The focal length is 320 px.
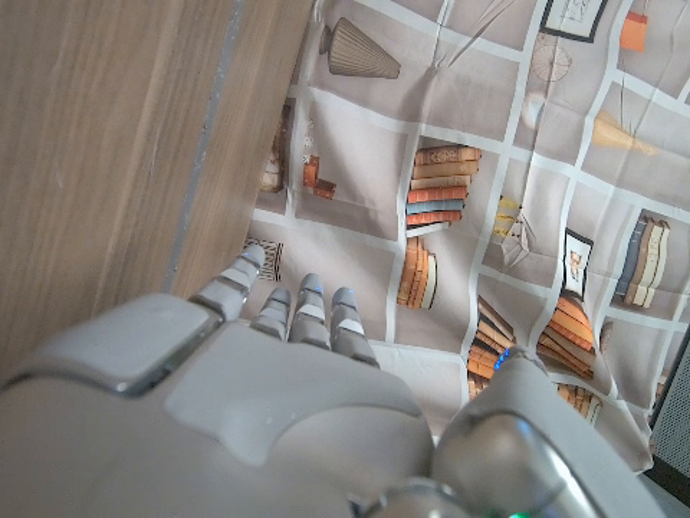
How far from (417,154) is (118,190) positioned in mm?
463

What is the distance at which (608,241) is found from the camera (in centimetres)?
60.1

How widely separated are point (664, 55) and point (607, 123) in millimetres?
141

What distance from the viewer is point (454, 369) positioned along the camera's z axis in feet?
1.97

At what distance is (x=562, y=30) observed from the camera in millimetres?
550

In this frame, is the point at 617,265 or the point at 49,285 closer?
the point at 49,285

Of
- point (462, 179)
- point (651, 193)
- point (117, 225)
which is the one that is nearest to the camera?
point (117, 225)

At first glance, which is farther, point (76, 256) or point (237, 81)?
point (237, 81)

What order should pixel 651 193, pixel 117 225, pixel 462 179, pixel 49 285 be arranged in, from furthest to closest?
pixel 651 193 > pixel 462 179 > pixel 117 225 > pixel 49 285

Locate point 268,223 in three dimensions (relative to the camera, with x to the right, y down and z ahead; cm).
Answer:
(-12.9, -5.4, 53.7)

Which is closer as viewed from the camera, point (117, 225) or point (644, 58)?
point (117, 225)

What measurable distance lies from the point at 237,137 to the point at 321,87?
0.740 feet

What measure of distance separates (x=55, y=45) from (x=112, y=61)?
31mm

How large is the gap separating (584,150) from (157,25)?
2.097 feet

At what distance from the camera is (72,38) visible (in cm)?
12.7

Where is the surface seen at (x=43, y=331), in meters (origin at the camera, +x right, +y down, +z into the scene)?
(-0.146, 0.033, 0.153)

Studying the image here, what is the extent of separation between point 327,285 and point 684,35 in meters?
0.72

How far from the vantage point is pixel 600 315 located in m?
0.62

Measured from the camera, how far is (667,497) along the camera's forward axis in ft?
3.49

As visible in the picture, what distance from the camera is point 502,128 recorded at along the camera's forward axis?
534 mm

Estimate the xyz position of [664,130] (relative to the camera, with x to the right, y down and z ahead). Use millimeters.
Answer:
(568, -211, 577)

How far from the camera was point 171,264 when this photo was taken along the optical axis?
274mm

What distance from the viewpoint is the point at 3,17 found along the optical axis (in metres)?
0.10
